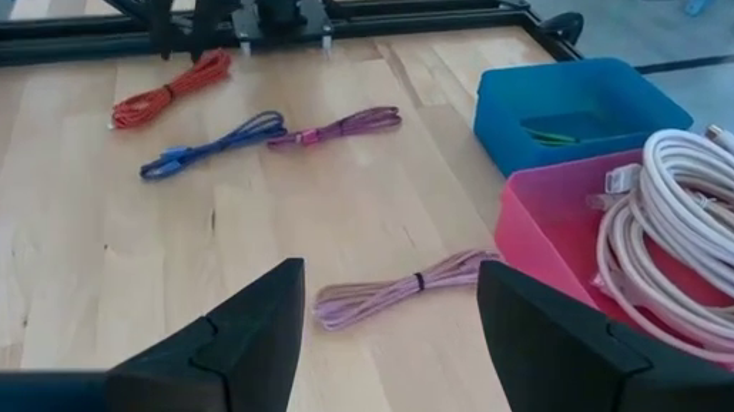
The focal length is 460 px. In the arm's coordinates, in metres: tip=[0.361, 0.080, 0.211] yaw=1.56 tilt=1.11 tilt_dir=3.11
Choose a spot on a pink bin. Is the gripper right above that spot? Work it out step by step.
Pink bin: at (549, 250)
Going straight down, the gripper lands: below the picture
Offset right in the picture ≈ 0.138 m
Offset up in the picture ≈ 0.141 m
Picture right, in the arm's axes = (cos(yaw), sin(yaw)) = (cos(1.56), sin(1.56)) = (0.011, 1.000)
Picture up, in the arm's axes = (-sin(yaw), cos(yaw)) = (-1.000, 0.011)
Move = offset right * picture right + offset up * picture up = 0.138 * (0.011, 1.000) + 0.141 * (-1.000, 0.011) = (-0.139, 0.140) m
Target = tip + move = (0.361, 0.080) + (-0.139, 0.140) = (0.222, 0.220) m
Distance to move = sqrt((-0.139)^2 + 0.140^2) = 0.197 m
Lined up (within 0.02 m)? 0.197 >= 0.02, so no
